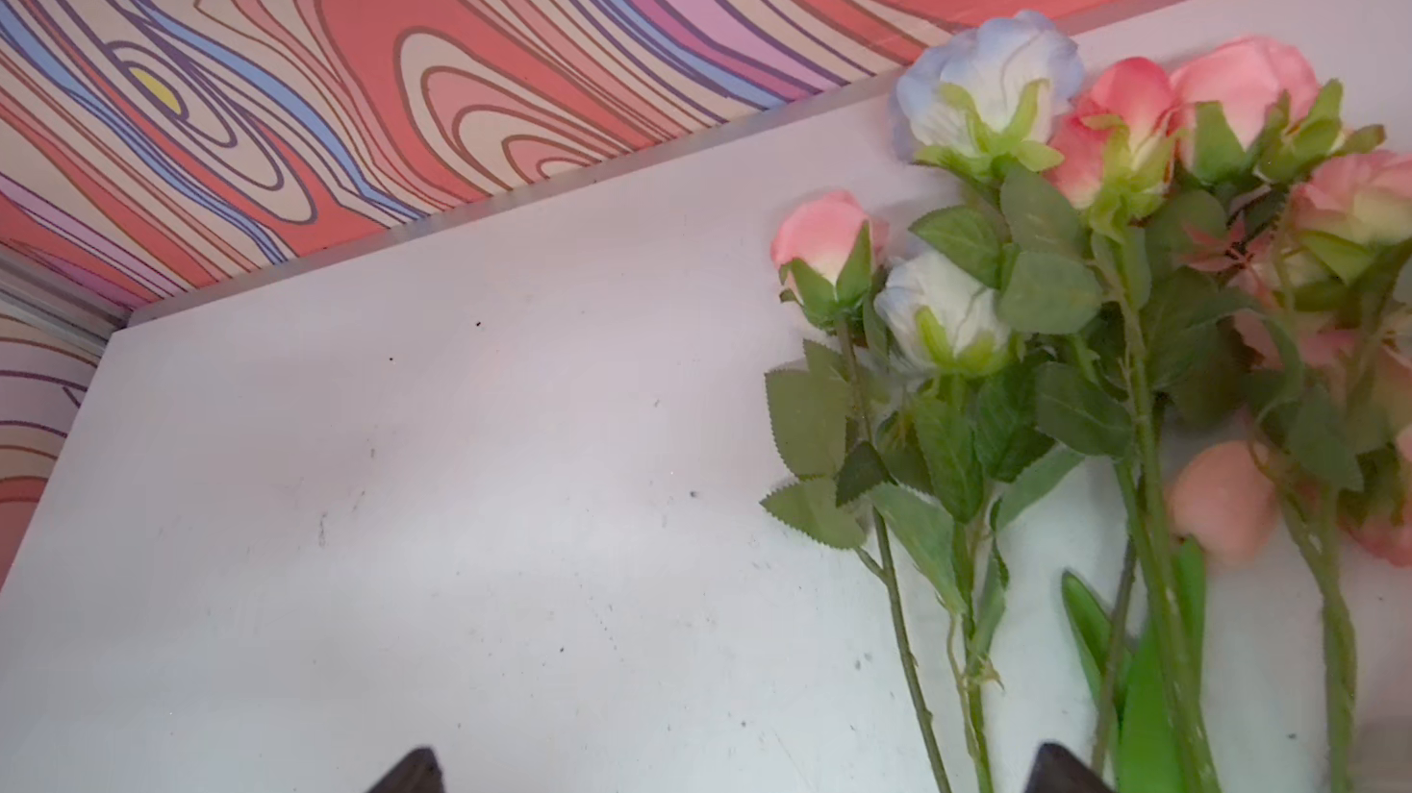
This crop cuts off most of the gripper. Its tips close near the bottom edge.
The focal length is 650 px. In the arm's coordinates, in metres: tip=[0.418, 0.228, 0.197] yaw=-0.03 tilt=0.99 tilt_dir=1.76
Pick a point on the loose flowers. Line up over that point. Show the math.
Loose flowers: at (1137, 288)
Going straight down, the gripper lands at: (884, 786)
Offset right in the image ~ 0.122 m
Offset up in the image ~ 0.167 m
Image right, in the arm's axes = (cos(yaw), sin(yaw)) = (cos(-0.03), sin(-0.03)) = (1.000, -0.030)
Image up, in the arm's axes = (-sin(yaw), cos(yaw)) = (0.030, 1.000)
Move = offset right * image right + offset up * image up = 0.122 * (1.000, -0.030) + 0.167 * (0.030, 1.000) = (0.127, 0.163) m
New position = tip + move = (0.418, 0.228) + (0.127, 0.163) = (0.545, 0.391) m
Length of the move = sqrt(0.127**2 + 0.163**2) = 0.207 m
Lined up before moving (within 0.02 m)? 0.207 >= 0.02, so no
